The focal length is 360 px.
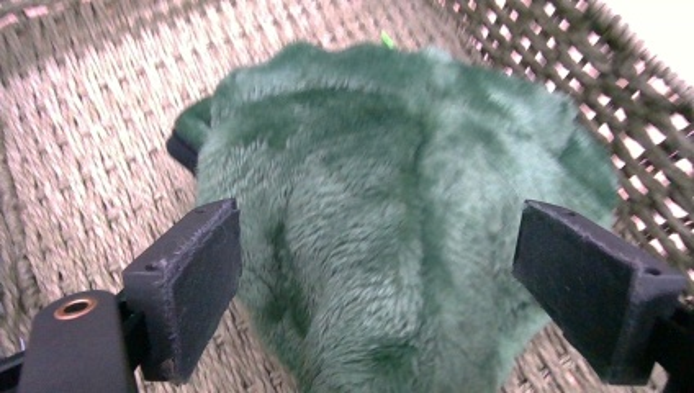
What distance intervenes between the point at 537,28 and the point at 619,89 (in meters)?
0.045

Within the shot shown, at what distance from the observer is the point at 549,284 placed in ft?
0.271

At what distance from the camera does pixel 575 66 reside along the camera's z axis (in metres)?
0.149

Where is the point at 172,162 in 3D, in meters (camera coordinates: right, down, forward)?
(-0.090, -0.017, 0.183)

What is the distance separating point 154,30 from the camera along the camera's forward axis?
0.211 metres

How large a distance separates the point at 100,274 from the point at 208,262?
122mm

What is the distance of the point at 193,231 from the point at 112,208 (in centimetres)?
12.9

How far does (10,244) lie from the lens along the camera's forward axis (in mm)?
164

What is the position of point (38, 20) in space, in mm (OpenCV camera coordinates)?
(-185, -105, 211)

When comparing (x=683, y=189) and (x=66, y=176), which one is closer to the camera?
(x=683, y=189)

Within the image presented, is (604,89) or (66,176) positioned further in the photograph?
(66,176)

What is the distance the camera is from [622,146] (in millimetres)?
146

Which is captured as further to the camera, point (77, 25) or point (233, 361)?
point (77, 25)

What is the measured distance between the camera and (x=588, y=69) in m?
0.144

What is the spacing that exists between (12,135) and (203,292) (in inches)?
7.59

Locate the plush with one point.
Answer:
(393, 187)

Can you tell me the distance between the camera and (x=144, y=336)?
0.062 meters

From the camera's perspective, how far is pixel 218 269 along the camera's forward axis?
8.2 cm
